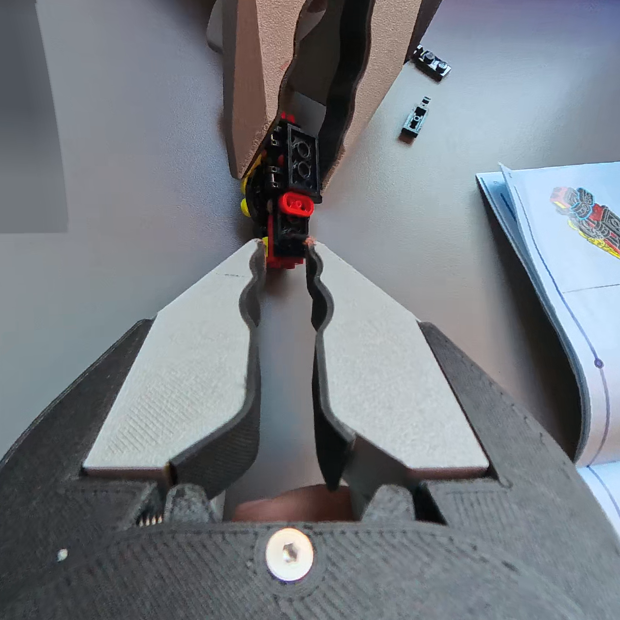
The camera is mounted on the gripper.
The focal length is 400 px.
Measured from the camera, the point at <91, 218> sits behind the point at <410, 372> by 77 millimetres.
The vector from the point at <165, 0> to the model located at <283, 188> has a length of 144 millimetres.
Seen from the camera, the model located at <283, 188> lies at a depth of 144 millimetres.
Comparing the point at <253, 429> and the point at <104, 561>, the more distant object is the point at <253, 429>.
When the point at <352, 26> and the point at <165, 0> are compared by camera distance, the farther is the point at <165, 0>.
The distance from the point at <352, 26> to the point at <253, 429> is 150 millimetres.
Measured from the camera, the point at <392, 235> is 175 millimetres away.
